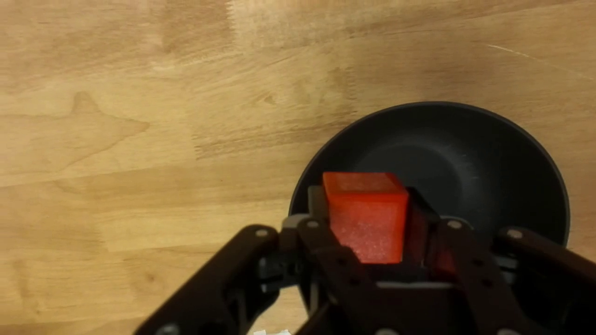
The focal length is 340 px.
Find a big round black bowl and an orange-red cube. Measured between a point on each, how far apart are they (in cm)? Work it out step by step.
Big round black bowl: at (512, 182), depth ≈ 23.0 cm
Orange-red cube: at (366, 228), depth ≈ 15.2 cm
Difference in the image plane ≈ 11.5 cm
Depth difference = 23.0 − 15.2 = 7.8 cm
Straight-line distance = √(difference in the image plane² + depth difference²) = √(11.5² + 7.8²) = 13.9 cm
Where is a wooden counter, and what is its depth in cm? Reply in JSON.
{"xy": [140, 209], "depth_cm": 31.0}
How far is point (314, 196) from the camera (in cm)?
15.3
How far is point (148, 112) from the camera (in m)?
0.280
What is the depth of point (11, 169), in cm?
31.1
